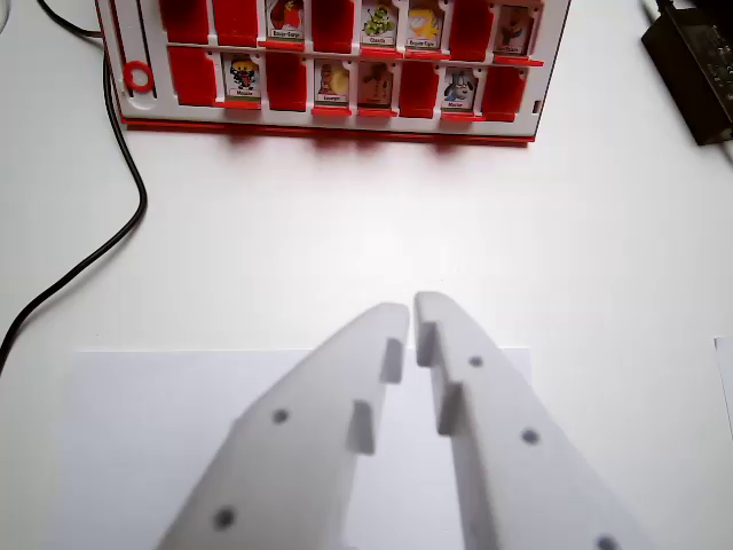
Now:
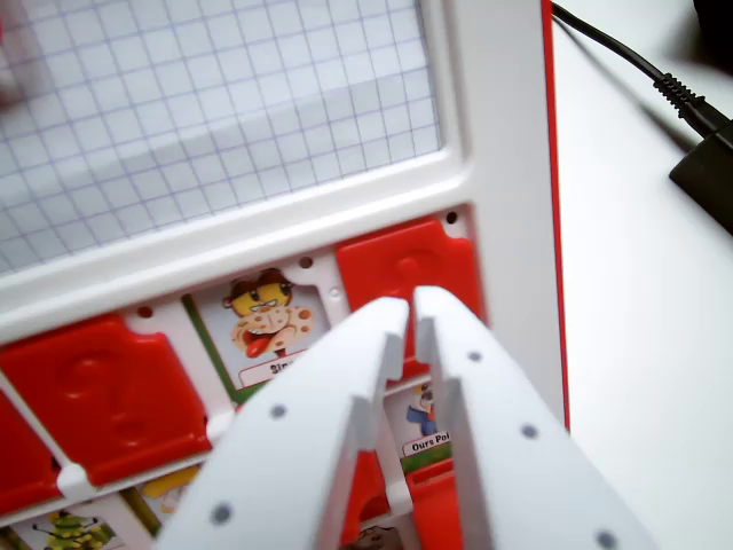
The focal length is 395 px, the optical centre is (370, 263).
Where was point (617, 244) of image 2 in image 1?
[602, 56]
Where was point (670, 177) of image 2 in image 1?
[642, 39]
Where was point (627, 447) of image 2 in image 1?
[568, 125]
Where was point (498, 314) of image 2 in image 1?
out of view
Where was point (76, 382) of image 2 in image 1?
out of view
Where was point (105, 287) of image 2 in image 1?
out of view
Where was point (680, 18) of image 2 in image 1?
out of view
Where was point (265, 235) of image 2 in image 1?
out of view
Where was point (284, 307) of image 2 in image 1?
out of view
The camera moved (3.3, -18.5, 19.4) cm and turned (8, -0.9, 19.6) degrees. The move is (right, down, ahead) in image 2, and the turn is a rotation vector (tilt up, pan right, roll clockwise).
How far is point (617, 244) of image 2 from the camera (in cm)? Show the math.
In image 1: (602, 56)
Lens distortion: small
With the camera's turn undone = (602, 56) rotated by (-8, 0.9, -19.6) degrees = (524, 59)
Shift in y = 59 - 244 = -185 px
Pixels from centre = 59 - 263 = -204 px
Depth = (focal length · move down - pixels from centre · move ahead) / shift = (395 · (-18.5) - (-204) · 19.4) / (-185) = (-7307.5 - (-3957.6)) / (-185) = -3349.9 / (-185) = 18.1 cm
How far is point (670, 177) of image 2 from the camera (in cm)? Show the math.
In image 1: (642, 39)
Lens distortion: small
With the camera's turn undone = (642, 39) rotated by (-8, 0.9, -19.6) degrees = (553, 33)
Shift in y = 33 - 177 = -144 px
Pixels from centre = 33 - 263 = -230 px
Depth = (focal length · move down - pixels from centre · move ahead) / shift = (395 · (-18.5) - (-230) · 19.4) / (-144) = (-7307.5 - (-4462)) / (-144) = -2845.5 / (-144) = 19.8 cm
